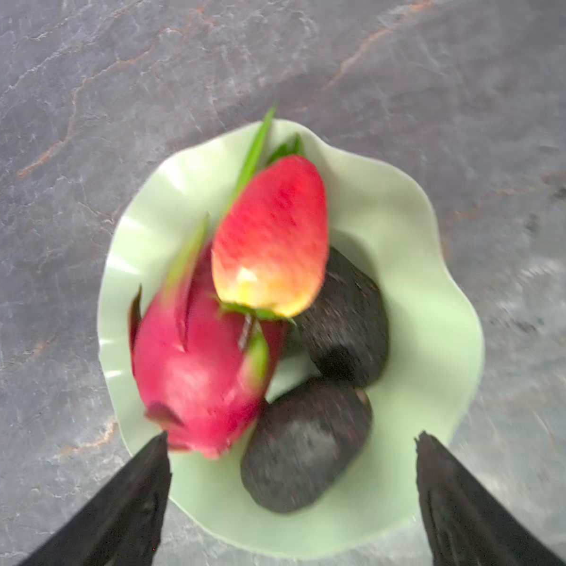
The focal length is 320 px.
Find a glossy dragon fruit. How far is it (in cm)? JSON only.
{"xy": [203, 352], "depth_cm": 15.9}
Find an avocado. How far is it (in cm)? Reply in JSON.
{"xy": [310, 435], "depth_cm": 15.0}
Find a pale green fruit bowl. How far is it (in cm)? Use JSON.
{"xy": [379, 209], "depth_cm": 16.9}
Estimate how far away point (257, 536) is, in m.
0.18
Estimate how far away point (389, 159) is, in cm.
21.3
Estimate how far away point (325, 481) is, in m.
0.15
